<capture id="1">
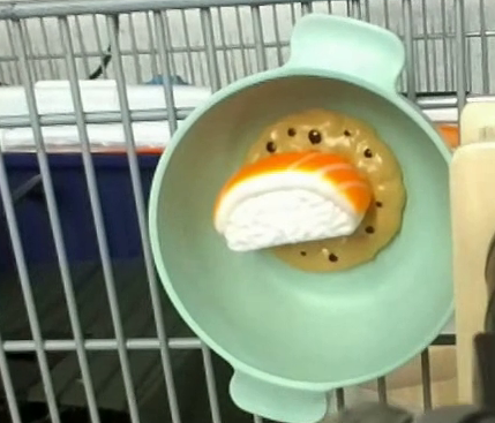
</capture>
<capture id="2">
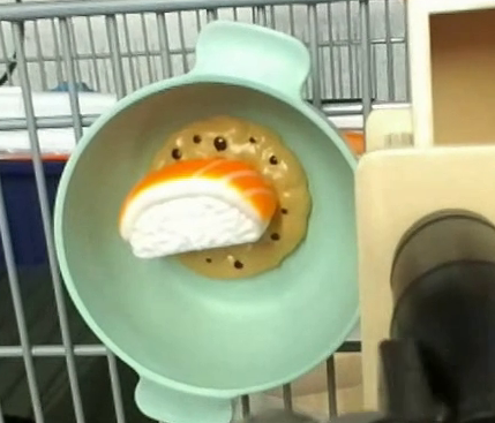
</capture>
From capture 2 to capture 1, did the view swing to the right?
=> No
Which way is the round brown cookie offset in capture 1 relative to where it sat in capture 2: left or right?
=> Right
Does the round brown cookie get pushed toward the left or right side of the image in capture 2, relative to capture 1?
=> Left
